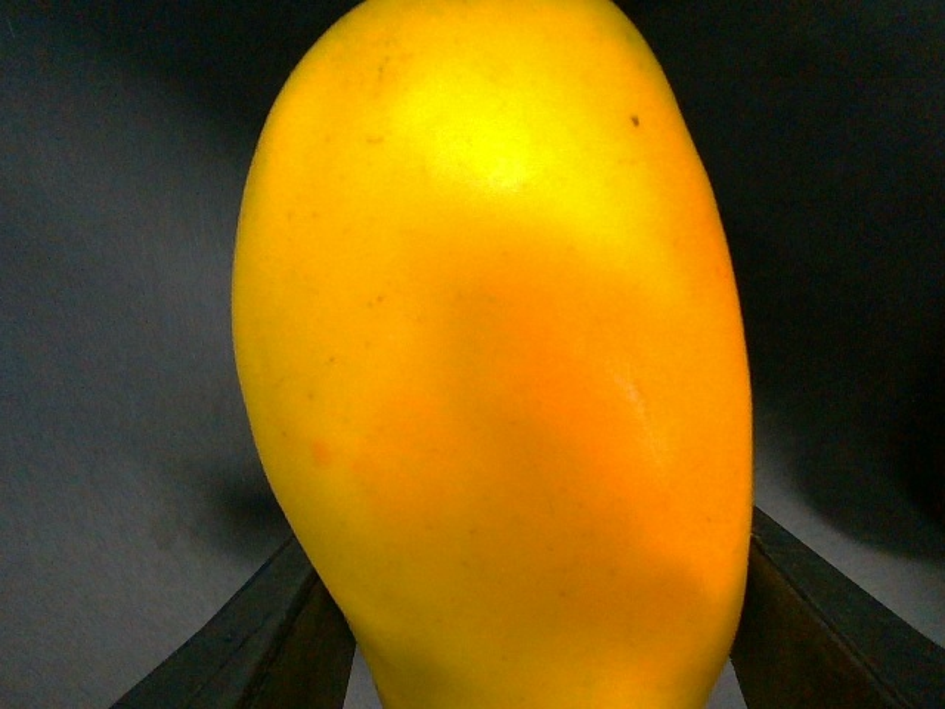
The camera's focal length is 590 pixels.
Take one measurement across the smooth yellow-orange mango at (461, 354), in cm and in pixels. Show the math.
Actual span ≈ 6.1 cm
Edge pixels: (235, 354), (746, 354)
Span in the image = 746 - 235 = 511 px
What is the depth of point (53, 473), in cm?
12.1
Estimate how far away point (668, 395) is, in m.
0.06
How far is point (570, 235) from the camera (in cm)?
5.8
